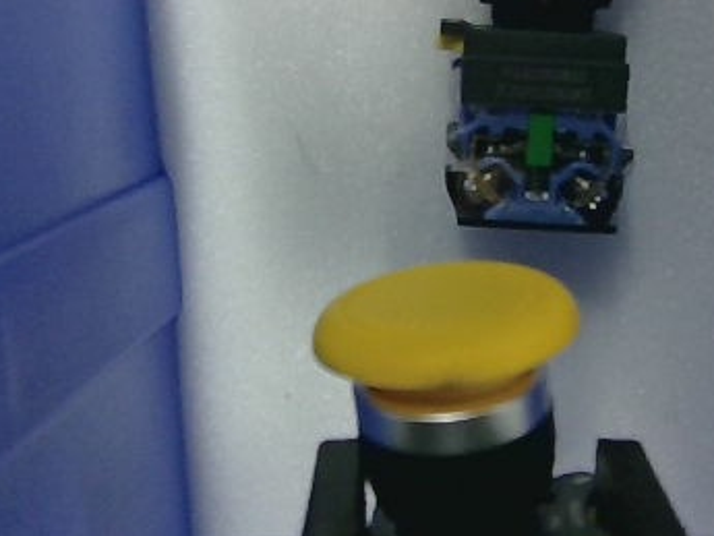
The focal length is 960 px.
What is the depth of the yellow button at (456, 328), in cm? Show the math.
Real size ≈ 4.2 cm
Edge pixels: (315, 328), (578, 328)
Size in the image = 578 - 315 = 263 px
Depth = focal length * real size / size in the image = 960 * 4.2 / 263 = 15.3 cm
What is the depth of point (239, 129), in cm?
22.0
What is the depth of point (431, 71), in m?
0.217
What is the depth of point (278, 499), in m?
0.231
